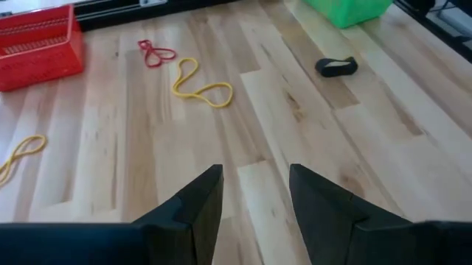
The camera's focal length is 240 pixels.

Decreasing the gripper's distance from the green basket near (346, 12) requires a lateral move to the right.
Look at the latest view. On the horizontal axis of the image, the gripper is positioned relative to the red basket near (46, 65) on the right.
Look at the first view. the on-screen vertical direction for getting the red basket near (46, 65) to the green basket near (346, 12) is up
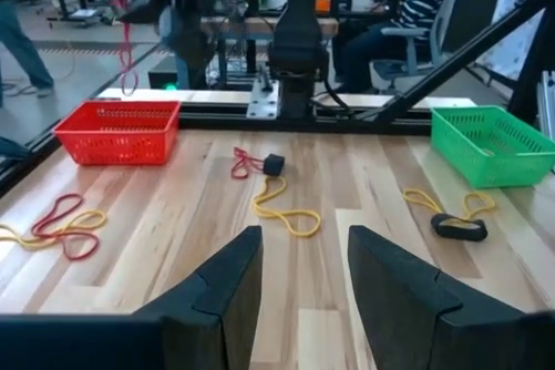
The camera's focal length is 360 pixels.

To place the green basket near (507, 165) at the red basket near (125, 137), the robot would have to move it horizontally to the left in the image.
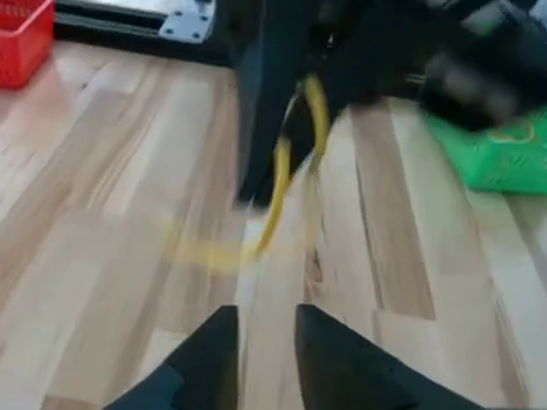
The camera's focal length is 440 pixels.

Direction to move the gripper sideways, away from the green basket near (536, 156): left.
